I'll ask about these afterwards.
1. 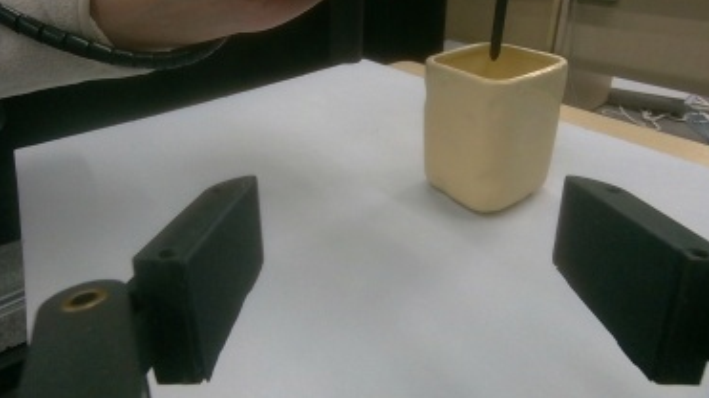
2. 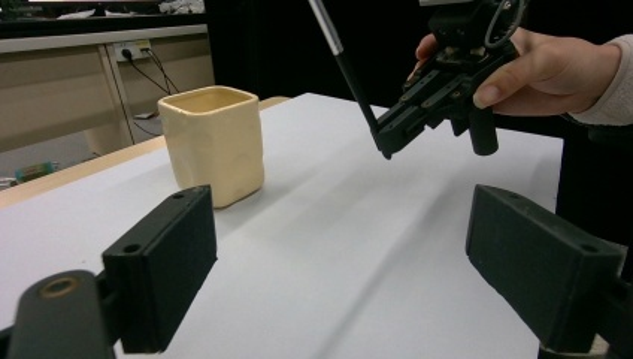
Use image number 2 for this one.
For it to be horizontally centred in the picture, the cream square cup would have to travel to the right.
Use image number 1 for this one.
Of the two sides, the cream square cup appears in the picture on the right.
